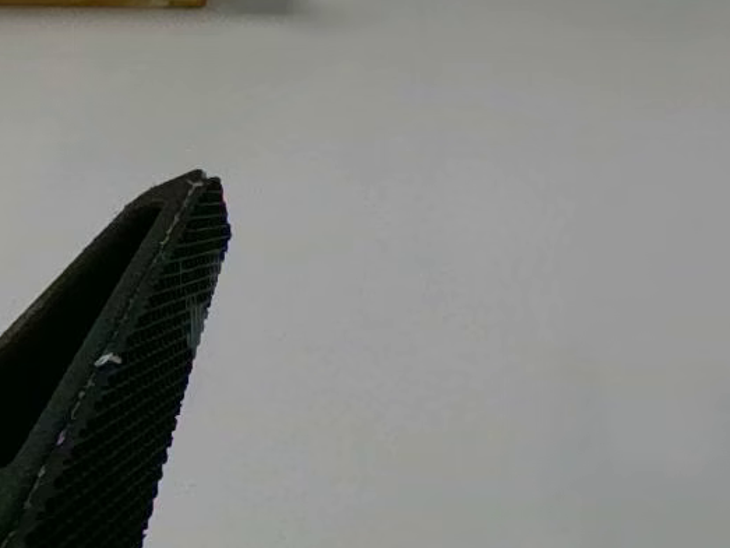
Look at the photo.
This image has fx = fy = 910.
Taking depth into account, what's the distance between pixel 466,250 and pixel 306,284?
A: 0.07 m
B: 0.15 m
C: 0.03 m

A

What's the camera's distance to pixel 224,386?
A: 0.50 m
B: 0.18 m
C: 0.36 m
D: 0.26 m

C

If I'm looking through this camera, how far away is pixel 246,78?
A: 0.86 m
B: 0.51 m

B

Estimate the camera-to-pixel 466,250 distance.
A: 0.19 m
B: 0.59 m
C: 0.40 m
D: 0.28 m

C

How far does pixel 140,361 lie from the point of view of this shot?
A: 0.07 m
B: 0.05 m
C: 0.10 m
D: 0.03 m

C

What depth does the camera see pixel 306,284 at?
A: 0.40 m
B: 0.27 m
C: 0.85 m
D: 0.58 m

A

